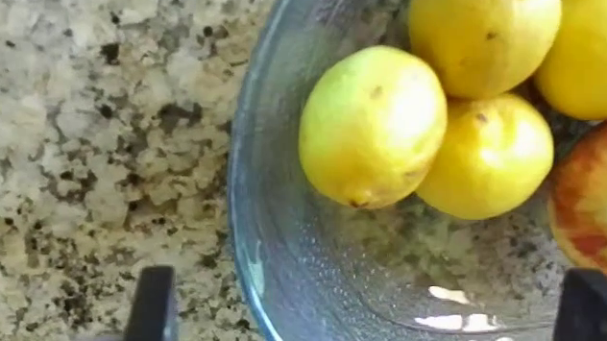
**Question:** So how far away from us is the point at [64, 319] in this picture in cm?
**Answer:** 38.1 cm

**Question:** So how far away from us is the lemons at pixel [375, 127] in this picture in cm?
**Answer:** 26.5 cm

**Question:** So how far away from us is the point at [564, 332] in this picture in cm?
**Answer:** 16.3 cm

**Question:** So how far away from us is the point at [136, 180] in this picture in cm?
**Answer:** 35.5 cm

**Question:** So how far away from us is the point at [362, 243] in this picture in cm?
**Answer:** 38.7 cm

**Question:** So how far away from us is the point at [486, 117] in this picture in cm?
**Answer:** 30.2 cm

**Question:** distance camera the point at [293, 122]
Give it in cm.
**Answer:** 30.4 cm

